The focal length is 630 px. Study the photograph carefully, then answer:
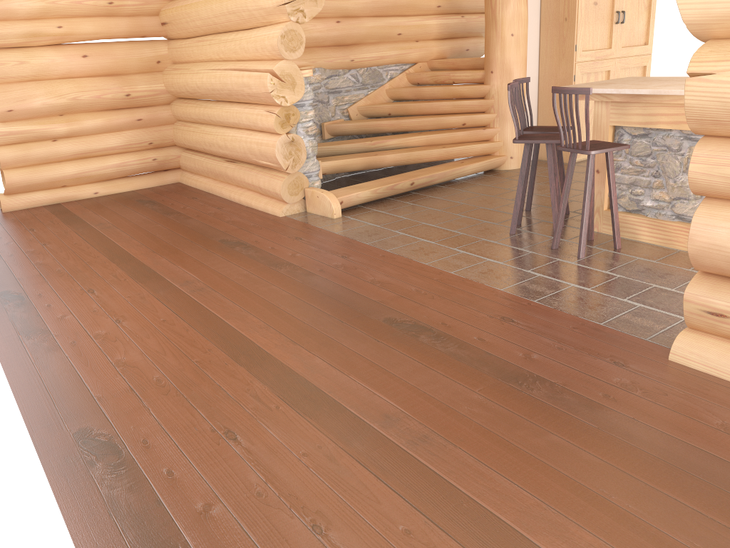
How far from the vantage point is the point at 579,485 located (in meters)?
2.54

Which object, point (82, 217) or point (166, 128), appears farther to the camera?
point (166, 128)

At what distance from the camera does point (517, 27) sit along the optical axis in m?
8.08

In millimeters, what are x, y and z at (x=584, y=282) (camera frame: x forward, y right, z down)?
(4579, 1593, 59)

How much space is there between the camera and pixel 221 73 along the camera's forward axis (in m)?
7.22

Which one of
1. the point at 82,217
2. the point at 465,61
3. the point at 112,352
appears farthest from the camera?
the point at 465,61

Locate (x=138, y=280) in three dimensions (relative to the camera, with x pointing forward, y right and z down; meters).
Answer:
(5.25, -1.88, 0.06)

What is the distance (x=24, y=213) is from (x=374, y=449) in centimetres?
687

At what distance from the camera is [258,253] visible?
5.74 meters

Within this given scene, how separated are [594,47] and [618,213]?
158 inches

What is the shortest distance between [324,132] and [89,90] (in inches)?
122

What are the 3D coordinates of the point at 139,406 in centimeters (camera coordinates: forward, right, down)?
(334, -119, 70)

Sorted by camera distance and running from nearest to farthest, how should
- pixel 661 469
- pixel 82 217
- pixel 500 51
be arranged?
pixel 661 469 < pixel 82 217 < pixel 500 51

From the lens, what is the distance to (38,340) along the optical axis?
167 inches

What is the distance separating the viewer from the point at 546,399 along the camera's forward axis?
315 cm

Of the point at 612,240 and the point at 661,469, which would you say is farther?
the point at 612,240

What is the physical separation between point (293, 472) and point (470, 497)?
766 mm

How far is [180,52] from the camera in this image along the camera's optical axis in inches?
333

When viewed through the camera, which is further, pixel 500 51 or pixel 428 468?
pixel 500 51

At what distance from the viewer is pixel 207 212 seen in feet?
24.2

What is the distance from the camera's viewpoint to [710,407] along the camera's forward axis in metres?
2.99

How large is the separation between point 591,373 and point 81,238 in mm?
5385

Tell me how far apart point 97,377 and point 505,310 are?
2.57 metres
